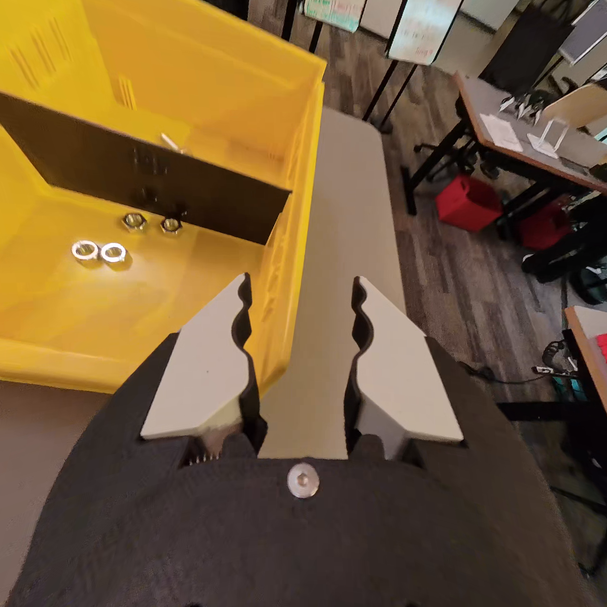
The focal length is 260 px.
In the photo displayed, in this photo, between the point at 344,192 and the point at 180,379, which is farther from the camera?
the point at 344,192

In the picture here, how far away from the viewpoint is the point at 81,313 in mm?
185

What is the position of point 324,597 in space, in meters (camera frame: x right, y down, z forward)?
(0.003, 0.042, 0.037)

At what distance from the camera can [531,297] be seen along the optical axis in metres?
2.250

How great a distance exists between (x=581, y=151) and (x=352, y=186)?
276.3 cm

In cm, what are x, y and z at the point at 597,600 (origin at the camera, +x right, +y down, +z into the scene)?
(158.3, 160.0, 138.8)

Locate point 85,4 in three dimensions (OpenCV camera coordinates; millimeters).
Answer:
(-179, -246, 211)

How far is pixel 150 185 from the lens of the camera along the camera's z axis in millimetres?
202

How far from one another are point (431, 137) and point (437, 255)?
164.9 centimetres

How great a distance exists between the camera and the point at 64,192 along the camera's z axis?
0.214 m

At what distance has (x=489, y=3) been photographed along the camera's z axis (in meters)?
3.835

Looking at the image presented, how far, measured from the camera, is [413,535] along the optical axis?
0.141 ft

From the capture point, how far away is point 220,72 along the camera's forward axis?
244mm

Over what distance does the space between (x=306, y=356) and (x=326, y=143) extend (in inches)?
11.89

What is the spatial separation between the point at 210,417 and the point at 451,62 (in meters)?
5.567

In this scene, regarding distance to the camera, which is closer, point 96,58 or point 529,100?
point 96,58

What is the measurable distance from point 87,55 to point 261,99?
0.498ft

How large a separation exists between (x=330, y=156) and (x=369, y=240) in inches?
5.46

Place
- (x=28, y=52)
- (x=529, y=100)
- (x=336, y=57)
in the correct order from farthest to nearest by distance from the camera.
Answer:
(x=336, y=57) > (x=529, y=100) > (x=28, y=52)

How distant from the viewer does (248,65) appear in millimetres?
239

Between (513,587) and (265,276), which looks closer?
(513,587)

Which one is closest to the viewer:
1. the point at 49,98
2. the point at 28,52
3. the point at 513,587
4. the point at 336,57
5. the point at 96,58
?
the point at 513,587

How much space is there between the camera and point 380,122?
8.459 ft
